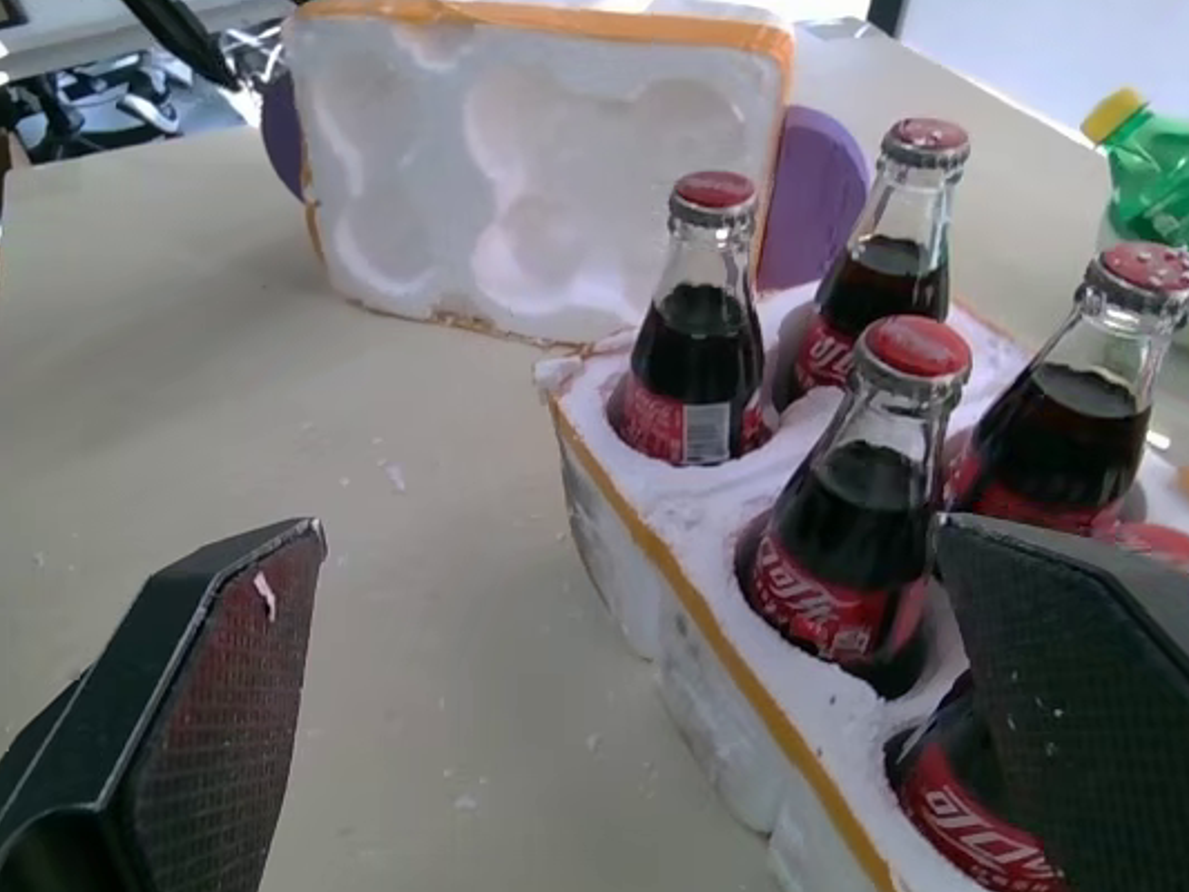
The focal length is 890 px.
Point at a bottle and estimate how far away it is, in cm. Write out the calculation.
Pixel: (837, 567)
Edges: (823, 655), (874, 325)
Size in pixels = √((874 − 823)² + (655 − 325)²) = 334 px
Real size ≈ 9.4 cm
Depth = focal length × real size ÷ size in pixels = 890 × 9.4 ÷ 334 = 25.0 cm
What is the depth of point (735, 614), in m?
0.26
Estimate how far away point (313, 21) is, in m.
0.44
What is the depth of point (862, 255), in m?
0.31
